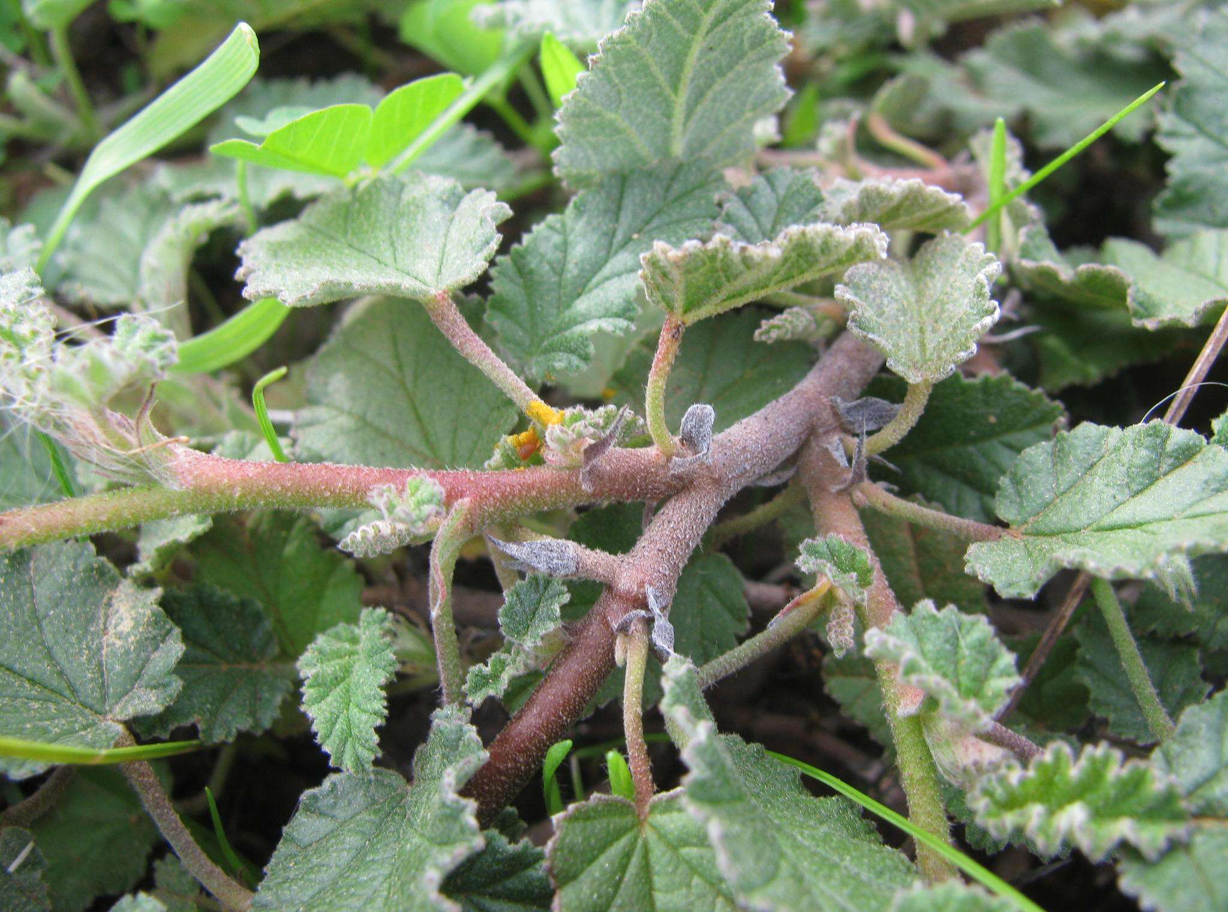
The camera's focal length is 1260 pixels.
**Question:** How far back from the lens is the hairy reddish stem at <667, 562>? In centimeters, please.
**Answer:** 10.2

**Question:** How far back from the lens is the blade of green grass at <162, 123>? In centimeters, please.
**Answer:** 11.9

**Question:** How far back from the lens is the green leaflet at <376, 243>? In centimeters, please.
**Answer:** 11.2

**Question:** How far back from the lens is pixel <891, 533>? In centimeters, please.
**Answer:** 11.8

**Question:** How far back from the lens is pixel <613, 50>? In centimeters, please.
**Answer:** 10.6

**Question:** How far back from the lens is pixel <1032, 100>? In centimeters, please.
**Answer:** 15.4

